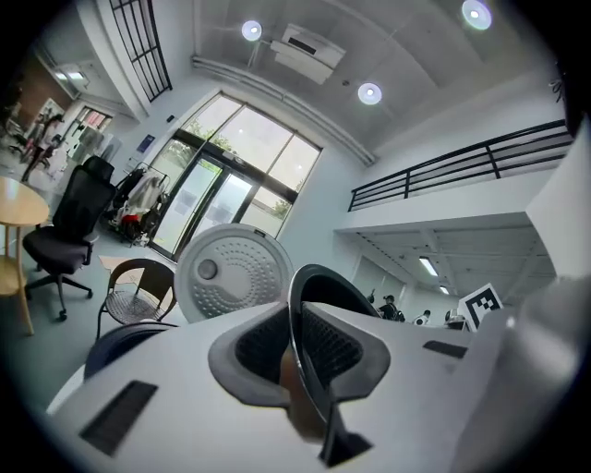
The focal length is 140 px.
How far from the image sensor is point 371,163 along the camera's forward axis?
444.2 centimetres

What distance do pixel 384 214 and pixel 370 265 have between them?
283.3cm

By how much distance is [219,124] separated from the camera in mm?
3372

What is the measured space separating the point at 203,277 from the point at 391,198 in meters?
3.857

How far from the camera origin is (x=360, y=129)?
3.846 m

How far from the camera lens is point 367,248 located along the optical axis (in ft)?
15.595

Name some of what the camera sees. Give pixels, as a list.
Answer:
- pot (312, 283)

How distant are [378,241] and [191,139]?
6.516 m

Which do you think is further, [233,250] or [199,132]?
[199,132]

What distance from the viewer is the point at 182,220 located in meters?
3.059

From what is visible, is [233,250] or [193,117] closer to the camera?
[233,250]

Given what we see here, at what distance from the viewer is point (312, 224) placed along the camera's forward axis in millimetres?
3993

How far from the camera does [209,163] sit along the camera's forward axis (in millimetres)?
3309

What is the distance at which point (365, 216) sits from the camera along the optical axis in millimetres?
3194

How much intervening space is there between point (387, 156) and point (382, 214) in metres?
2.591

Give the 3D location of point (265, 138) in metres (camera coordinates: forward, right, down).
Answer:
(3.871, -0.933, -3.003)

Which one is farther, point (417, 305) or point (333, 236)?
point (417, 305)

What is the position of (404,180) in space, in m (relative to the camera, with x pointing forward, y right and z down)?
(2.774, 2.603, -1.281)
